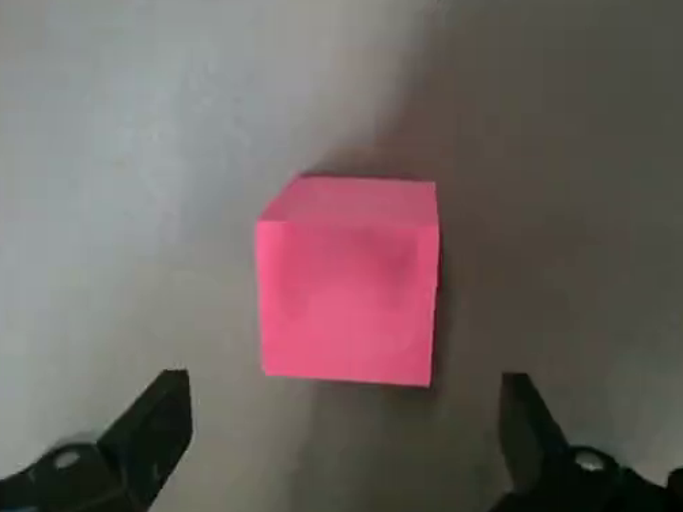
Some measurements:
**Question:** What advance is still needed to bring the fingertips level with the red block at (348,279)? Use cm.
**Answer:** 1.9

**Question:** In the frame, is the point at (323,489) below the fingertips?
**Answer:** yes

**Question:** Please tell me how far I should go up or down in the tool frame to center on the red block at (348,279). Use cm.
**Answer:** up: 2.5

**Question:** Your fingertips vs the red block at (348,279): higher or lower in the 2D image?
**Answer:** lower

